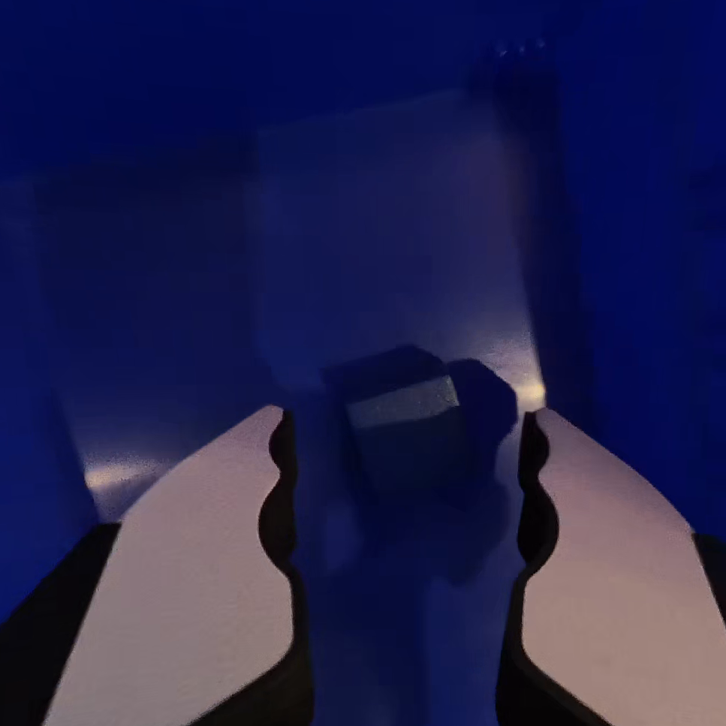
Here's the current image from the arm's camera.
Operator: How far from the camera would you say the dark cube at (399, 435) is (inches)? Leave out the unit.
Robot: 5.3
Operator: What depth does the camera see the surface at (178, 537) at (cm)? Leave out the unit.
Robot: 8.9
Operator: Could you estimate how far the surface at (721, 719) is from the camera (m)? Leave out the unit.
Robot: 0.057
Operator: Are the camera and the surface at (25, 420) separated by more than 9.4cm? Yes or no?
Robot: yes
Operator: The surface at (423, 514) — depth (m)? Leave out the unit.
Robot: 0.165
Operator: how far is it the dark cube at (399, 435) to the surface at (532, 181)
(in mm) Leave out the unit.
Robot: 72
